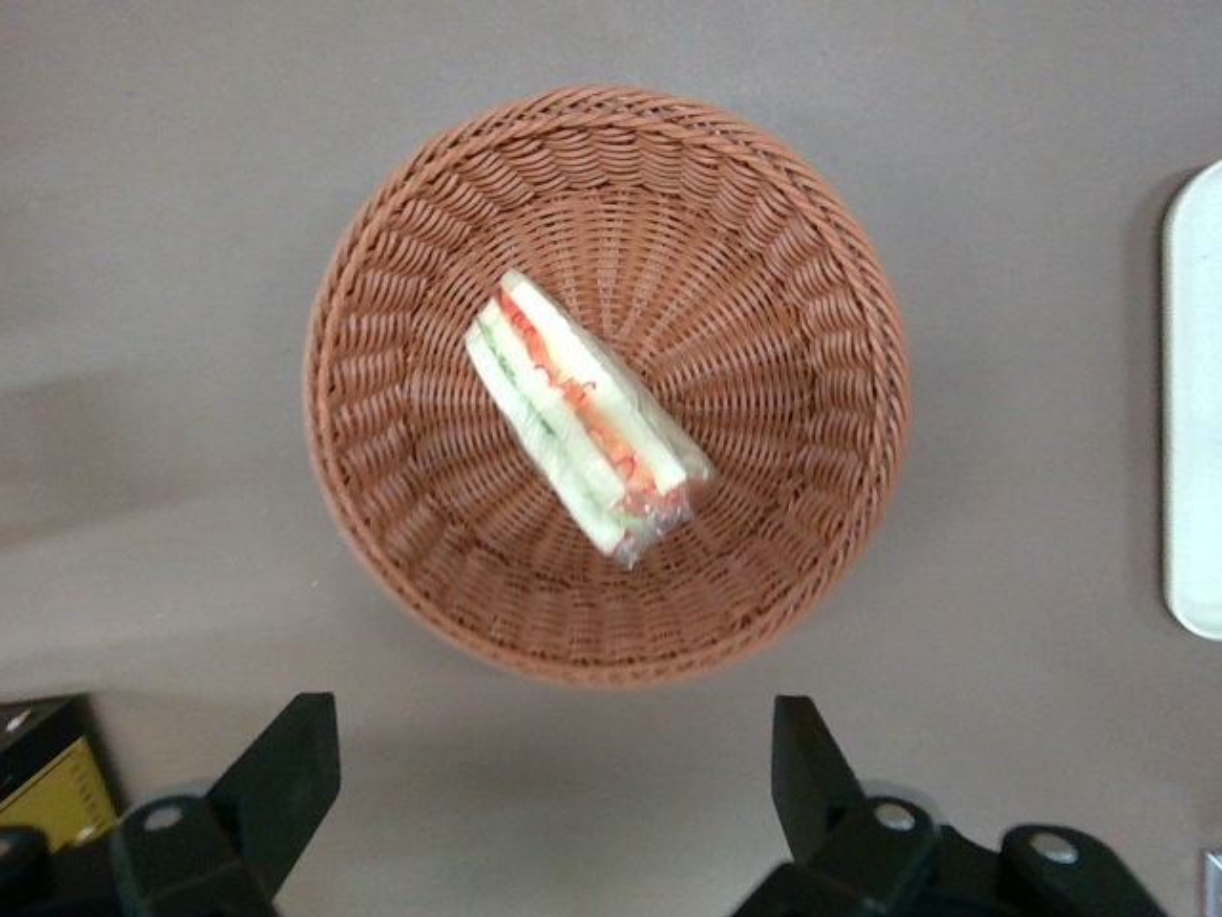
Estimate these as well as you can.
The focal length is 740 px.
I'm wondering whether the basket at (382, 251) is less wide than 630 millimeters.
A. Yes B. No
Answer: A. Yes
